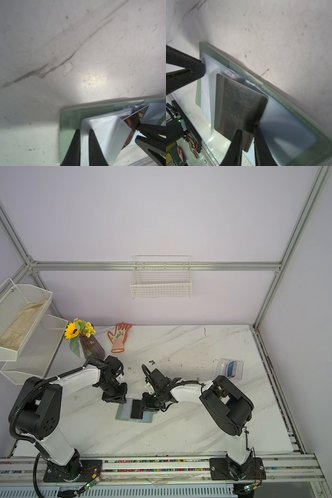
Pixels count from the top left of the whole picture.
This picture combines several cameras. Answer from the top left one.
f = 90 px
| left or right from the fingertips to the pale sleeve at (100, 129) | Right |
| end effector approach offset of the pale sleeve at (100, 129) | 1.5 centimetres |
